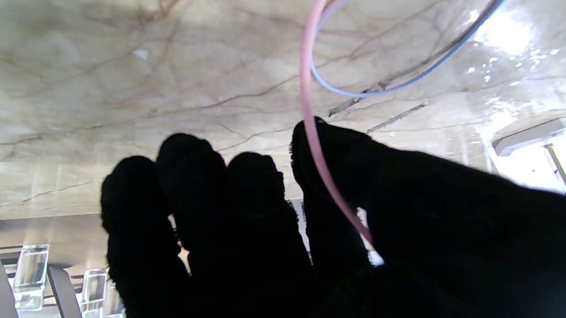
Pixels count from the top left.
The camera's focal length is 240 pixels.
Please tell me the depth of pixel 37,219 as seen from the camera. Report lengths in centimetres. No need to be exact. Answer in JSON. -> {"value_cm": 33}
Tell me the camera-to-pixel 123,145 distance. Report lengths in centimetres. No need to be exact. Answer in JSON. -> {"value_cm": 16}
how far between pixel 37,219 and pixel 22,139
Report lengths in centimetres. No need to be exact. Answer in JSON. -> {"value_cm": 29}
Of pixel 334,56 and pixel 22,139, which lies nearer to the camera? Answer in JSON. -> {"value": "pixel 334,56"}
